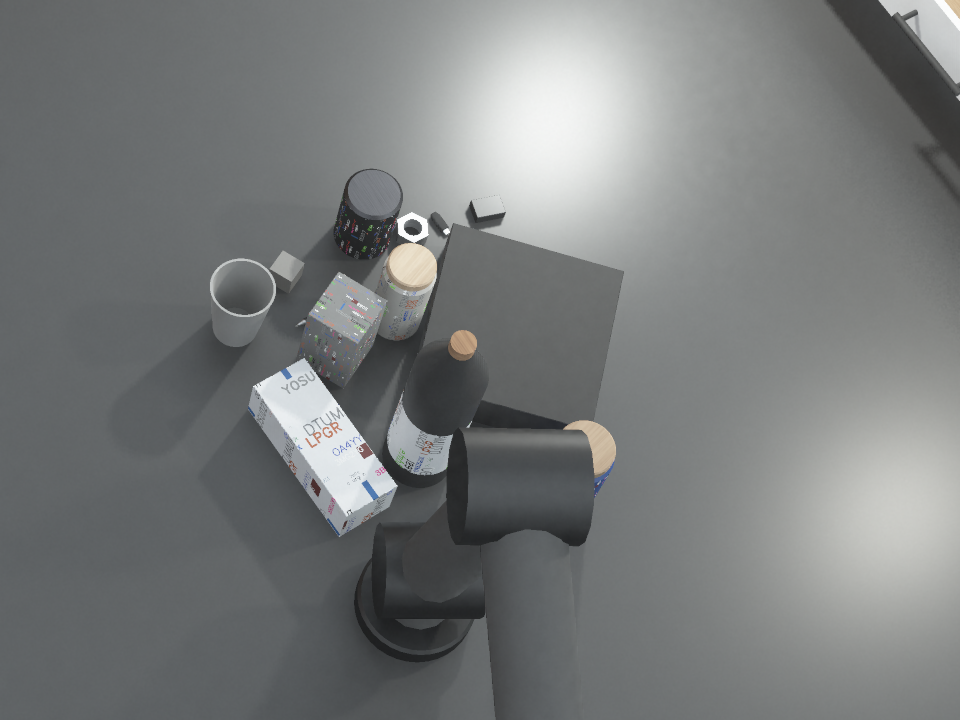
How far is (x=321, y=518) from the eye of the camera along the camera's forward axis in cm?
264.9

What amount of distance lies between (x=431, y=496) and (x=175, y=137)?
0.58m

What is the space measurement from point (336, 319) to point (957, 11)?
1.01 meters

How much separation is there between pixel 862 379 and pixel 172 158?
940 millimetres

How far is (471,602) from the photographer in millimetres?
2484

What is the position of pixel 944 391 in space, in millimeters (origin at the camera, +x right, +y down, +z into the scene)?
(610, 41, 2897)

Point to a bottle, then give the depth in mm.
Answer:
(434, 409), 2498 mm

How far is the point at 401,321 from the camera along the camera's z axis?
2.72m

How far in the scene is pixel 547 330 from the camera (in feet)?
9.03

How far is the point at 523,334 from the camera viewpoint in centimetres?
274.2

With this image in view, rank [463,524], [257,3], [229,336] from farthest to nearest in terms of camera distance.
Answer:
1. [257,3]
2. [229,336]
3. [463,524]

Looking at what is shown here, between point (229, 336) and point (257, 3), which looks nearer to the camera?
point (229, 336)

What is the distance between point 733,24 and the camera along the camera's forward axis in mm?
3098

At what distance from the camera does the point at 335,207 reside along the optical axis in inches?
111.95

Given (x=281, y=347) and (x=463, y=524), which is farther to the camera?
(x=281, y=347)

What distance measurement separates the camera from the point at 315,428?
2627 mm

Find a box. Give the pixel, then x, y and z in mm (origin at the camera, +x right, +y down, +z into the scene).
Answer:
[527, 326], at (59, -42, 2748)

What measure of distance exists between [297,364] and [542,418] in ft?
1.01

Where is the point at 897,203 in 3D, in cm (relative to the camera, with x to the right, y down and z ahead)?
(57.1, -21.4, 301.6)
